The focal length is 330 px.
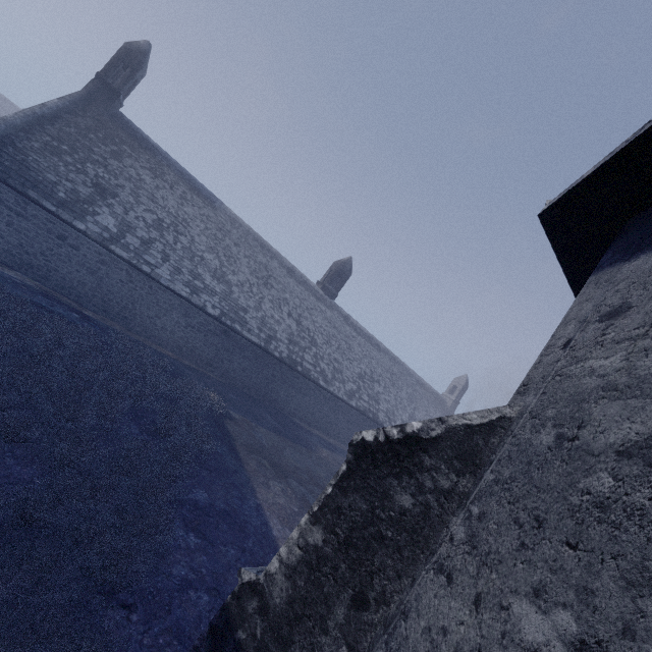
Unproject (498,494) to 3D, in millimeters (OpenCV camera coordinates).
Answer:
(1234, 1205, 2330)

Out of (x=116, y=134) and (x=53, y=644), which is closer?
(x=53, y=644)

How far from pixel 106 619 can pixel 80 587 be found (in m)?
0.62

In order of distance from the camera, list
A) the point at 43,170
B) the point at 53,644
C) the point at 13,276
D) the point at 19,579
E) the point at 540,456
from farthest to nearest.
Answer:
the point at 43,170, the point at 13,276, the point at 19,579, the point at 53,644, the point at 540,456

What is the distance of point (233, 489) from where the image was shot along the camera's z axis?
30.4 feet

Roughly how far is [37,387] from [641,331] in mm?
9774

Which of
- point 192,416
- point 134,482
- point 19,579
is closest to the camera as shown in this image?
point 19,579

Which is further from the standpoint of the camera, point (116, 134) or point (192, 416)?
point (116, 134)

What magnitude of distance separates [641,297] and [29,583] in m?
6.60

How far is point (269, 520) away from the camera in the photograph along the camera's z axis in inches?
356

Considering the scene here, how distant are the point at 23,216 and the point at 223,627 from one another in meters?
16.9

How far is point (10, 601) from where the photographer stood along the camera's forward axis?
3.60m

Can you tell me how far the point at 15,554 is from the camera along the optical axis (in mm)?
4043

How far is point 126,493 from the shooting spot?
584cm

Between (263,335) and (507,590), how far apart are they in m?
19.0

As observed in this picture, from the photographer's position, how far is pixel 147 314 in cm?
1638

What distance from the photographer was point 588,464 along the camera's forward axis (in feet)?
5.89

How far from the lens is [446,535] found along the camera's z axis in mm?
2594

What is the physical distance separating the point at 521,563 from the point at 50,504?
6262 millimetres

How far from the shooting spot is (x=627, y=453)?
63.9 inches

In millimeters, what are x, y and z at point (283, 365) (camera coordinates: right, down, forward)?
(-2701, 2506, 20828)

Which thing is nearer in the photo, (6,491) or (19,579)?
(19,579)

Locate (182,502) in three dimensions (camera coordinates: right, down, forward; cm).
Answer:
(-325, 401, 739)
